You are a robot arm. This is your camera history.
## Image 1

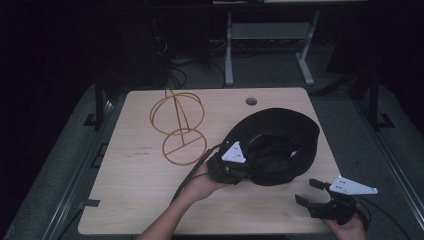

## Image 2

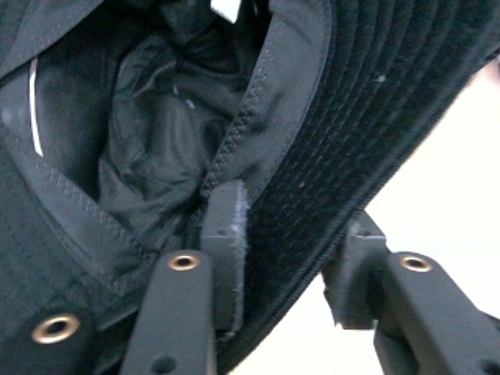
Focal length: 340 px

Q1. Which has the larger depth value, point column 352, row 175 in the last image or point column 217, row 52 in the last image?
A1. point column 217, row 52 in the last image

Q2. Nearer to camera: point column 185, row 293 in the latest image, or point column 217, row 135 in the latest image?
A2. point column 185, row 293 in the latest image

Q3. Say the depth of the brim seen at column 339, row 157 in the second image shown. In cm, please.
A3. 9 centimeters

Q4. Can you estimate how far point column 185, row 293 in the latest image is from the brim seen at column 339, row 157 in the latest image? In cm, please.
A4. 5 centimeters

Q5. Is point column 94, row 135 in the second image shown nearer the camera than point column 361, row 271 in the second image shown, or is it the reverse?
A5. point column 361, row 271 in the second image shown

